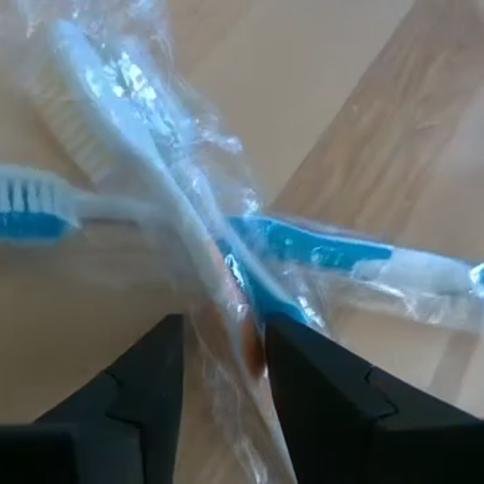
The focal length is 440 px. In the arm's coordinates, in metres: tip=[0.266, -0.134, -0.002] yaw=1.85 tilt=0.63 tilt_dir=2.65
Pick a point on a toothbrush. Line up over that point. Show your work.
Toothbrush: at (4, 202)
Spot straight below the gripper: (218, 320)
Gap right in the picture: about -0.052 m
Gap up in the picture: about 0.028 m
Picture right, in the arm's axes = (cos(yaw), sin(yaw)) = (cos(1.85), sin(1.85)) = (-0.276, 0.961)
Picture up, in the arm's axes = (-sin(yaw), cos(yaw)) = (-0.961, -0.276)
Move = gap right * picture right + gap up * picture up = -0.052 * (-0.276, 0.961) + 0.028 * (-0.961, -0.276) = (-0.013, -0.058) m
Target = tip + move = (0.266, -0.134) + (-0.013, -0.058) = (0.253, -0.192) m
Distance to move = sqrt((-0.013)^2 + (-0.058)^2) = 0.059 m
Already lined up (within 0.02 m)? 0.059 >= 0.02, so no
